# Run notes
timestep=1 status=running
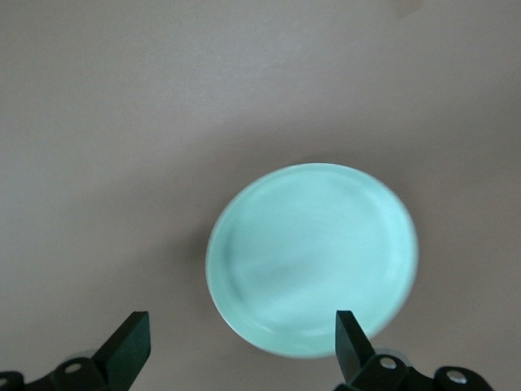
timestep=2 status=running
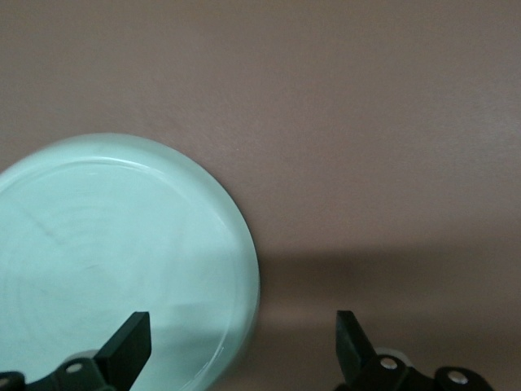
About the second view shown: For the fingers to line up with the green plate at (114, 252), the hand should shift 83 mm to the left.
